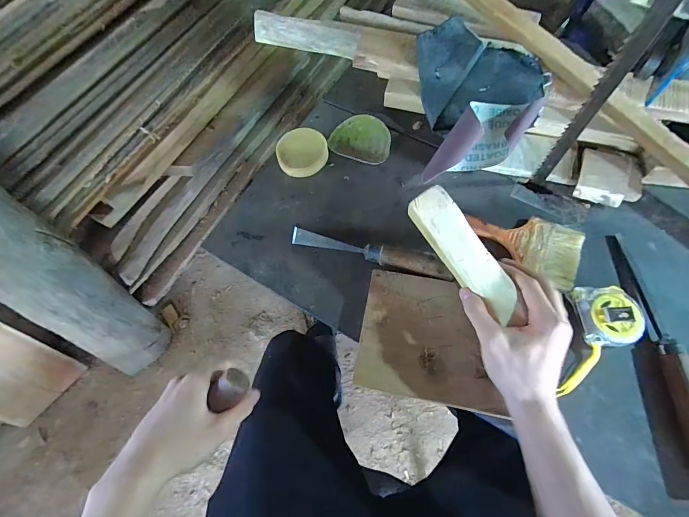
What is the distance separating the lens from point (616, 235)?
485 mm

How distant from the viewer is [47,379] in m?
1.107

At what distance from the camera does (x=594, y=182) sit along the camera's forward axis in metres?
0.501

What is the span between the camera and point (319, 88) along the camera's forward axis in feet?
4.589

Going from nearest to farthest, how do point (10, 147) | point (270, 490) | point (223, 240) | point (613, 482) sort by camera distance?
point (613, 482) < point (270, 490) < point (223, 240) < point (10, 147)

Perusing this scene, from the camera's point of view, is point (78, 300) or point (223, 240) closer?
point (223, 240)

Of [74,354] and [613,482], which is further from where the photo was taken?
[74,354]

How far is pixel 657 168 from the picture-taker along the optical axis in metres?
0.490

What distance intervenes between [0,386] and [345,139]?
1.211 meters

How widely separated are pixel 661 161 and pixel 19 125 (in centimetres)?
143.0

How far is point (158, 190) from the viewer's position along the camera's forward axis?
1.212m

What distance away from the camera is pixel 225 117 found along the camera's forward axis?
1.300m

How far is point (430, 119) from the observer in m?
0.557

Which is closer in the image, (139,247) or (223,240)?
(223,240)

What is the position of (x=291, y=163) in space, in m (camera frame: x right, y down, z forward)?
(-0.081, -0.144, 0.552)

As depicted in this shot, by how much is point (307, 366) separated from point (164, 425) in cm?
25.7

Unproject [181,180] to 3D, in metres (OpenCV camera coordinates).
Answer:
(-0.561, -0.268, 1.250)

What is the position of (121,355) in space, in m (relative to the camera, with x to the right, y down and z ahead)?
(-0.682, 0.297, 1.111)

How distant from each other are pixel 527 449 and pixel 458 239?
211mm

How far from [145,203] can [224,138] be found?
34.8cm

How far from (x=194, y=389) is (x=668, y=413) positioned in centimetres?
50.4

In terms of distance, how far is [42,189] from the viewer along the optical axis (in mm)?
1025

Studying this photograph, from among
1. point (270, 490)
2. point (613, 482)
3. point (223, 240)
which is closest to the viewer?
point (613, 482)
